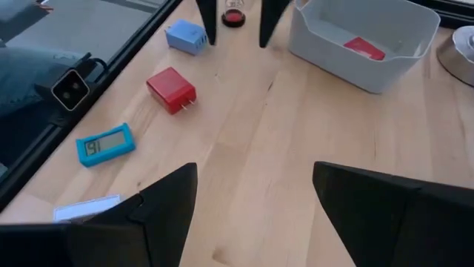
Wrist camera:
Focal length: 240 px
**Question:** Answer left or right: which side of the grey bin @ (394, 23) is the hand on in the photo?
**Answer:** left

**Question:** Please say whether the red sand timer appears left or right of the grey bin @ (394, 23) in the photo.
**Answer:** left

